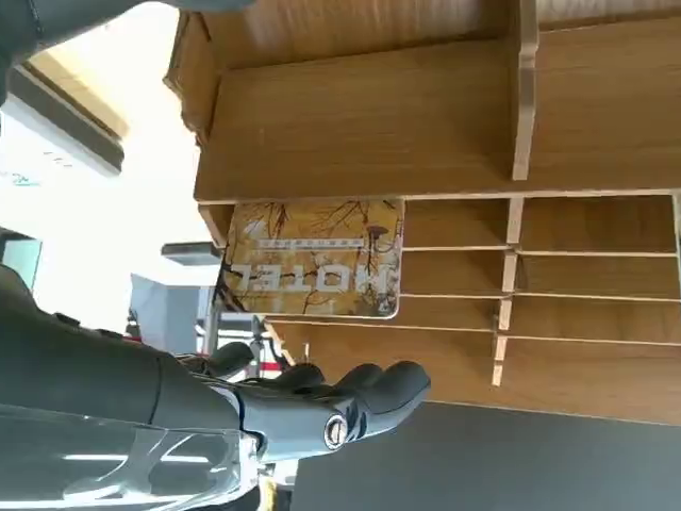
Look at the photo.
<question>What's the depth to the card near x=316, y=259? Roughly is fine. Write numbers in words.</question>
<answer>thirteen centimetres</answer>
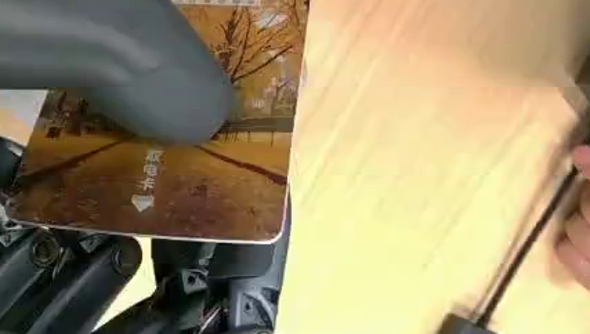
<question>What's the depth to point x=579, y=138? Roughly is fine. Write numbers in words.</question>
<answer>forty-one centimetres</answer>
